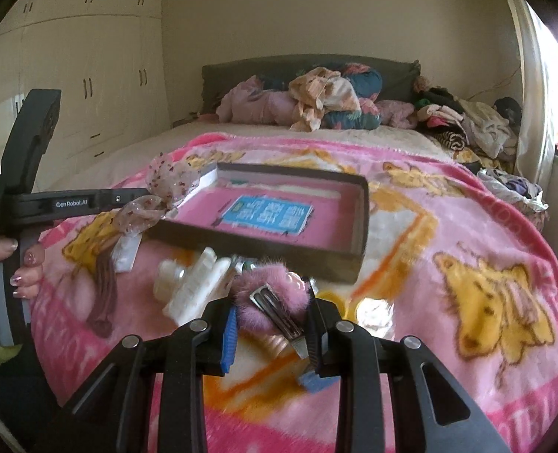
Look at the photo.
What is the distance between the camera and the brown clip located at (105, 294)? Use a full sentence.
In this image, the depth of the brown clip located at (105, 294) is roughly 19.2cm.

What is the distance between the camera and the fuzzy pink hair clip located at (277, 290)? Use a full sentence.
In this image, the depth of the fuzzy pink hair clip located at (277, 290) is roughly 9.4cm.

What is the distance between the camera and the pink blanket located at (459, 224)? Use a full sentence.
In this image, the depth of the pink blanket located at (459, 224) is roughly 29.5cm.

